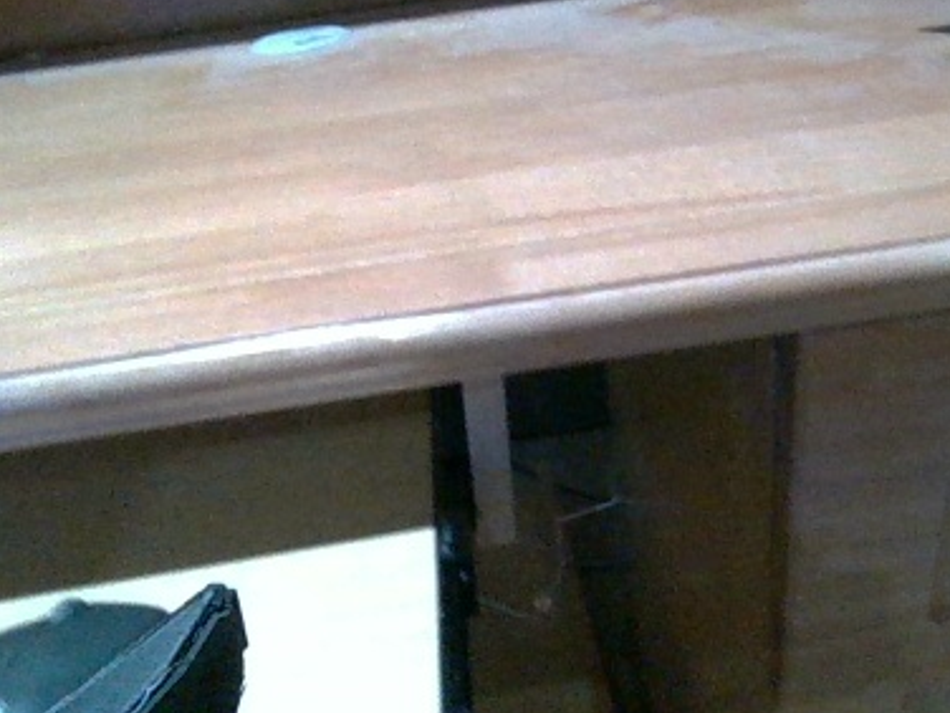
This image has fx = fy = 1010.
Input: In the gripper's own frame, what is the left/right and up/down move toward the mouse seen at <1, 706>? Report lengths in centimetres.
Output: left 14.1, down 11.2
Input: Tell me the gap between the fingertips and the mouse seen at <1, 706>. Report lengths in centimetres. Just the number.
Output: 20.3
